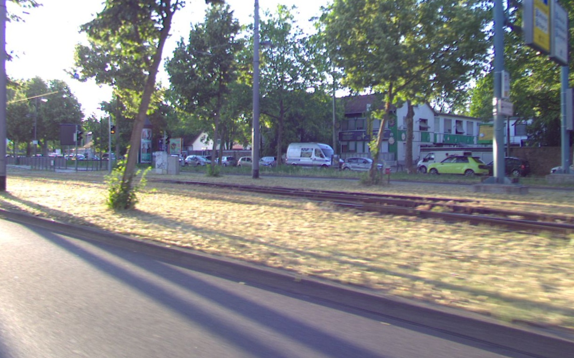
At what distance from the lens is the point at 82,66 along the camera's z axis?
100 ft

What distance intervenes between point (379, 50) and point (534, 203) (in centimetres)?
795

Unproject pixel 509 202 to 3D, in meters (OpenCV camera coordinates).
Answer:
(5.84, 0.59, 12.34)

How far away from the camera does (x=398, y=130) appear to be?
5628 centimetres

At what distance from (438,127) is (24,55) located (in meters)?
57.6

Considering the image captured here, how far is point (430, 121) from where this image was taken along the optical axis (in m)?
61.7

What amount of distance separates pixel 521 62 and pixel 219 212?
25733mm

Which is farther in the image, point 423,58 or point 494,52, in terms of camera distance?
point 423,58

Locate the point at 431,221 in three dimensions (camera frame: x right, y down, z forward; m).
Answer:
(2.97, 0.84, 9.70)

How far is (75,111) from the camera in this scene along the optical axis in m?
68.0

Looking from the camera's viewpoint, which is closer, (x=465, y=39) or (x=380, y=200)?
(x=380, y=200)

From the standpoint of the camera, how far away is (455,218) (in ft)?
31.7

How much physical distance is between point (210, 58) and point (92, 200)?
11905 millimetres

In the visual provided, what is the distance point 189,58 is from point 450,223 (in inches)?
737

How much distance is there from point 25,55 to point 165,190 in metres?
6.86

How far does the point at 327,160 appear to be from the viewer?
3926 cm

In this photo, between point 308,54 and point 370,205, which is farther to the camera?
point 308,54

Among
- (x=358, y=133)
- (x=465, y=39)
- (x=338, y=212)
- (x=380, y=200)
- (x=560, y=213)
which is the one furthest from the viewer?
(x=358, y=133)

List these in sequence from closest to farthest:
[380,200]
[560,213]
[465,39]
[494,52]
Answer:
[560,213] → [380,200] → [494,52] → [465,39]

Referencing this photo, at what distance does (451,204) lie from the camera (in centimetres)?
1269

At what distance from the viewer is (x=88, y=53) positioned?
30.3 meters

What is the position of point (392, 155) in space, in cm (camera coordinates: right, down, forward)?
(1262, -272, 5595)

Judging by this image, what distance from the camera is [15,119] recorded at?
146ft
